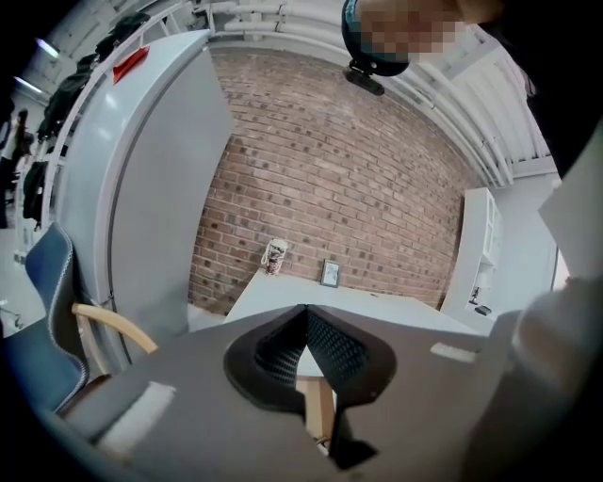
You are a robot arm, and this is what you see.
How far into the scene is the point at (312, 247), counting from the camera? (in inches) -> 31.7 in
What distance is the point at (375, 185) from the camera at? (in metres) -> 0.835 m
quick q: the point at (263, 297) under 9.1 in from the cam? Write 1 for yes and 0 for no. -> 0
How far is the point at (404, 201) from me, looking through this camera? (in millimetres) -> 880 mm
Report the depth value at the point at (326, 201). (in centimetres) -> 79.6 cm
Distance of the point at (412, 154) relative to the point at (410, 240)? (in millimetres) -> 679 mm
